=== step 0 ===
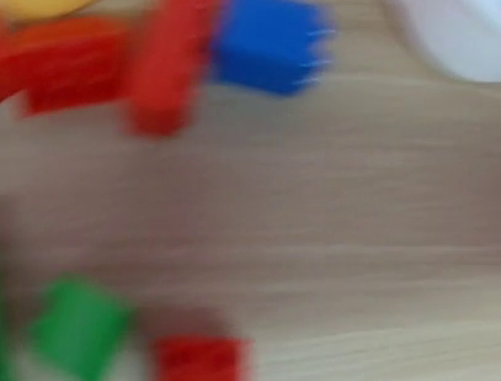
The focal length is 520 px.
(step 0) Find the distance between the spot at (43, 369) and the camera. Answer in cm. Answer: The spot at (43, 369) sits about 17.9 centimetres away.
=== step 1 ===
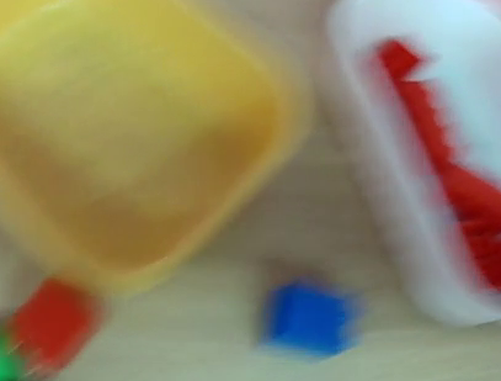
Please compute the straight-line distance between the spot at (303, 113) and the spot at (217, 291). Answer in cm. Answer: Best guess: 14.1 centimetres.
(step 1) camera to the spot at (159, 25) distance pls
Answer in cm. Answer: Close to 33.0 centimetres.
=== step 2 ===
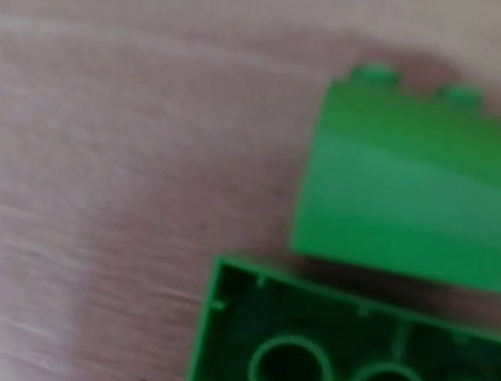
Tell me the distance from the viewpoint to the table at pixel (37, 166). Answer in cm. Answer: Close to 10.8 centimetres.
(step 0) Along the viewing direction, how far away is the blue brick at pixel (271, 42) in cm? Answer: It's roughly 19.8 centimetres from the lens.
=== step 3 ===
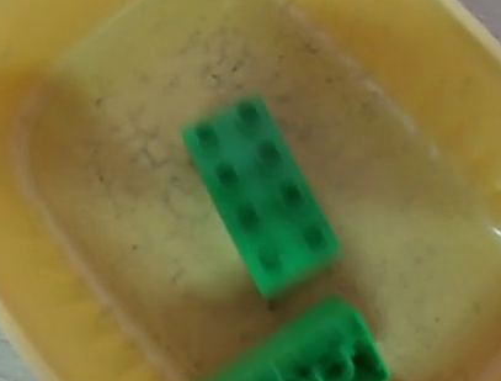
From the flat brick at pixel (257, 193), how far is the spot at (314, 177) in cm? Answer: Roughly 3.1 centimetres in a straight line.
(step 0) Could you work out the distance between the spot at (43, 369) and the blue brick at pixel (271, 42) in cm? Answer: ~15.4 centimetres
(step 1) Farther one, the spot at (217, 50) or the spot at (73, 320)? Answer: I think the spot at (217, 50).
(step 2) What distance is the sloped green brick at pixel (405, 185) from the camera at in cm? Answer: Roughly 6.8 centimetres.
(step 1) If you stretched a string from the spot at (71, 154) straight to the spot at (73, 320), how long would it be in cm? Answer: It's about 11.2 centimetres.
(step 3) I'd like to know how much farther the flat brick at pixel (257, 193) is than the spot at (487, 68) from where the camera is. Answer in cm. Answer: My estimate is 2.9 centimetres.
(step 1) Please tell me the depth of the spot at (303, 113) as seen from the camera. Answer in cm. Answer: Its depth is about 36.0 centimetres.
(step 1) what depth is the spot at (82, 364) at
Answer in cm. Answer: 26.1 centimetres.
